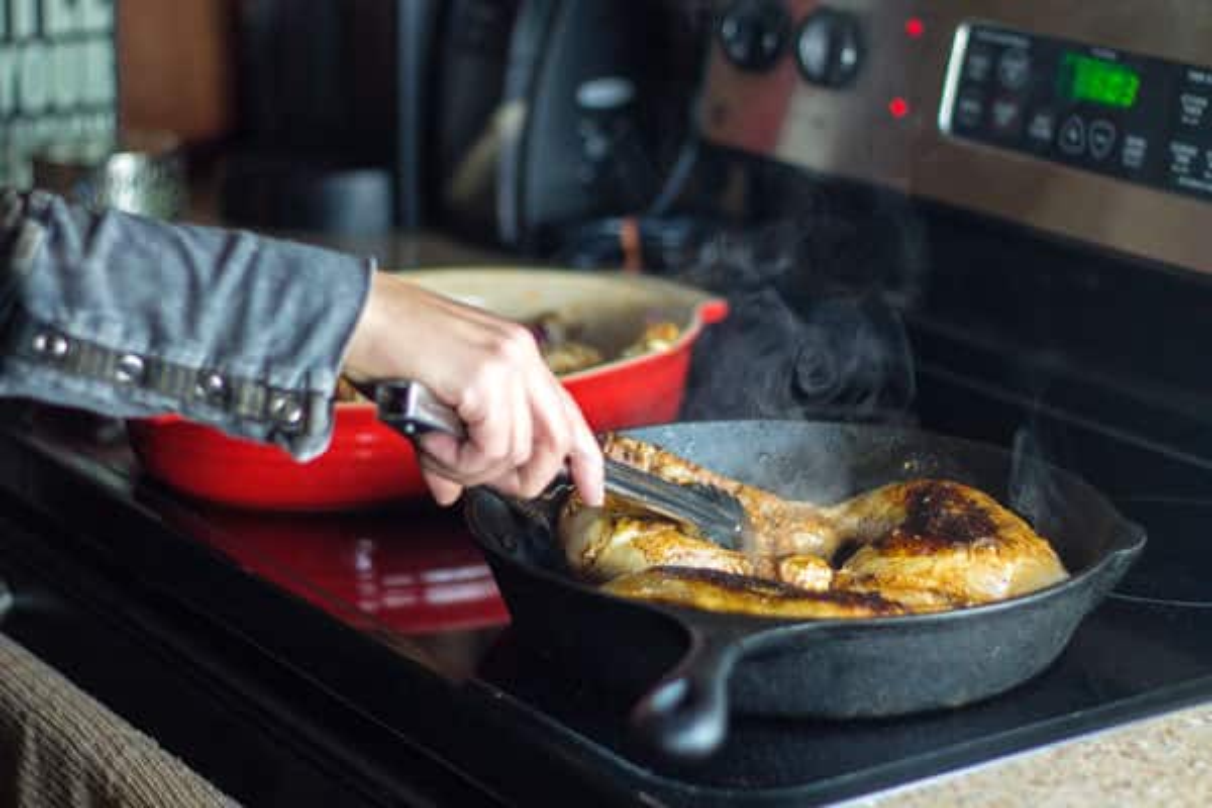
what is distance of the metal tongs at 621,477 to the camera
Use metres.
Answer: 1.23
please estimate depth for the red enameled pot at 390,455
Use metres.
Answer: 1.38
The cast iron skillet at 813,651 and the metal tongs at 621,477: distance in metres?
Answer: 0.15
